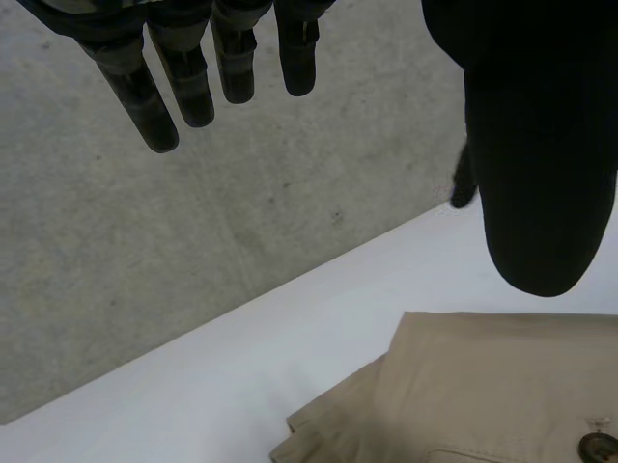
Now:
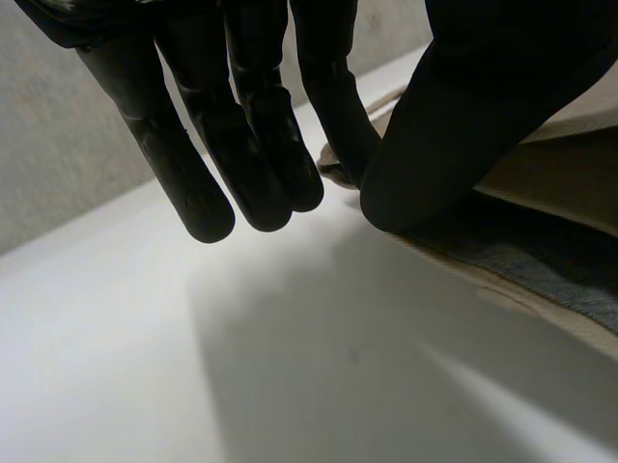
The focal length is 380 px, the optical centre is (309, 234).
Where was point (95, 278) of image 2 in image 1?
out of view
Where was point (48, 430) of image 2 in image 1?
out of view
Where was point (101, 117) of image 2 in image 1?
[91, 307]
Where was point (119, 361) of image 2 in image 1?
out of view
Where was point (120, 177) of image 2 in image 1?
[100, 359]
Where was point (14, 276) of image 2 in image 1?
out of view
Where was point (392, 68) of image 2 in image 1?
[353, 259]
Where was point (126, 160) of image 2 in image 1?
[107, 344]
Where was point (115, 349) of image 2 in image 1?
out of view
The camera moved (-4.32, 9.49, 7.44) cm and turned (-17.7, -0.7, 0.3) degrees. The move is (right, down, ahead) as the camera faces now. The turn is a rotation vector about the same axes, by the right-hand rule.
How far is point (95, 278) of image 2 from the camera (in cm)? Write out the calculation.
In image 1: out of view, so can't triangulate
Depth ≈ 30.9 cm
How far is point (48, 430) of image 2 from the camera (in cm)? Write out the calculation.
In image 1: out of view, so can't triangulate
Depth ≈ 17.0 cm
